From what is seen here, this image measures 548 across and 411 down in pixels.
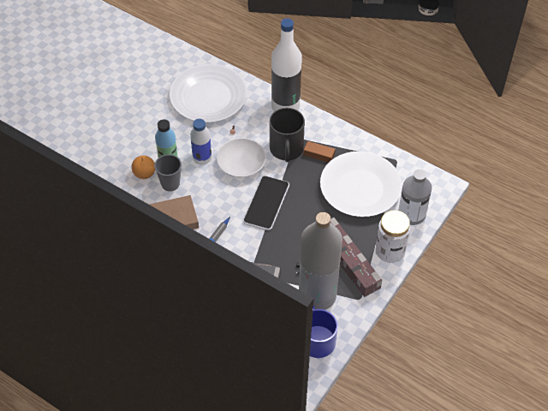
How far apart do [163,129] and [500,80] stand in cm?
187.5

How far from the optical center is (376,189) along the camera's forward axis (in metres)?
2.506

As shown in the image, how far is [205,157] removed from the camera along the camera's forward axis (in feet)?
8.315

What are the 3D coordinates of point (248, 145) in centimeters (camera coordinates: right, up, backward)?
(-6.4, 15.4, -257.2)

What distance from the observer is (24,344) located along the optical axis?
2.865m

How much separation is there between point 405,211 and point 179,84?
2.351ft

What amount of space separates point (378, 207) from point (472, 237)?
46.86 inches

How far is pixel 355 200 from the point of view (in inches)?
97.88

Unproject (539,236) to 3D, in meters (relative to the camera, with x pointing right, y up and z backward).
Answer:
(0.940, -0.110, -3.565)

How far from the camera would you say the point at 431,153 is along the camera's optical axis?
12.403 feet

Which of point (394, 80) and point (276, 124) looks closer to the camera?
point (276, 124)

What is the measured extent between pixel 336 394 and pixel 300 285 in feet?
3.396

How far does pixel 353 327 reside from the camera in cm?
228.6

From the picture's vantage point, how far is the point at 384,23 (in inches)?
164.50

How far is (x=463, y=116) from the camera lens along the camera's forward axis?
3.888 meters

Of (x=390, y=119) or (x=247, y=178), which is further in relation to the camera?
(x=390, y=119)
